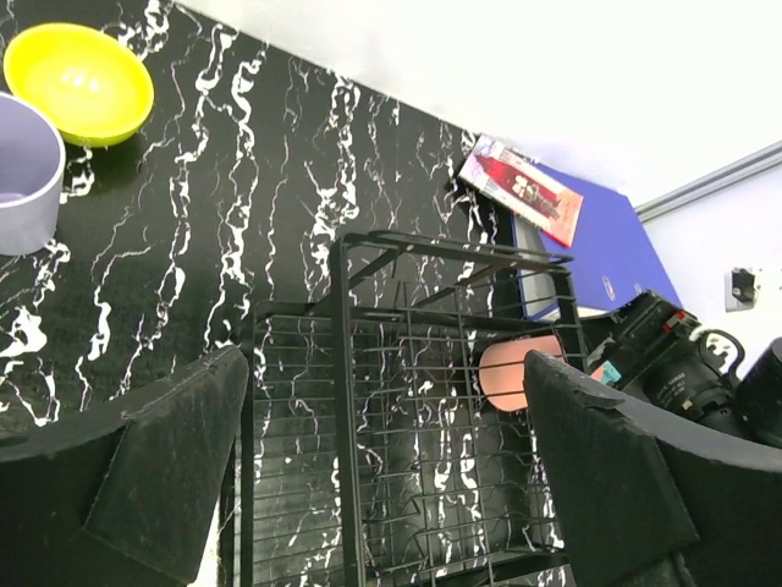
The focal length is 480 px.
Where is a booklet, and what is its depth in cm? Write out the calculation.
Position in the image: (528, 190)
Edge pixels: (471, 154), (577, 224)
Size in pixels = √((577 - 471)² + (224 - 154)²) = 127 px
Real size ≈ 19.7 cm
Distance = focal length · real size / size in pixels = 480 · 19.7 / 127 = 74.5 cm
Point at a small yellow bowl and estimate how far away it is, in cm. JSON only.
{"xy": [78, 82], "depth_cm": 44.7}
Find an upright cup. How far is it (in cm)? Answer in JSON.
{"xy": [22, 171], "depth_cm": 38.9}
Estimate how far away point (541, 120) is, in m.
0.739
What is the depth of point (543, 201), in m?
0.738
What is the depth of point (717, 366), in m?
0.381
